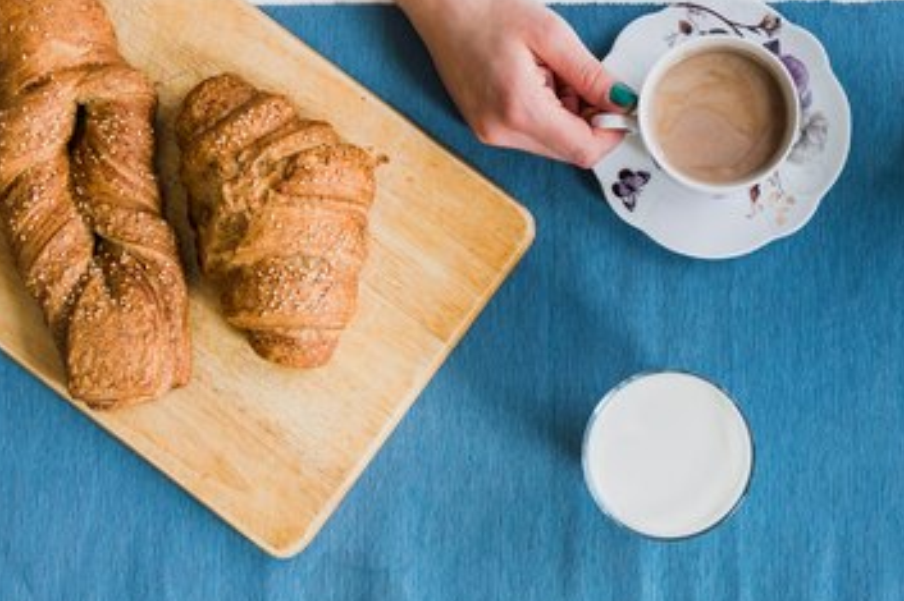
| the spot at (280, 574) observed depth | 99.7 cm |
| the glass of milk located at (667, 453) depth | 98.6 cm |
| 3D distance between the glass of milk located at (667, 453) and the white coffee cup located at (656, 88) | 19.4 cm |
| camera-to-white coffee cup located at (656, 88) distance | 97.1 cm |
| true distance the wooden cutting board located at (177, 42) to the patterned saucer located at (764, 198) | 32.7 cm |
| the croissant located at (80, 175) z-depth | 97.0 cm |
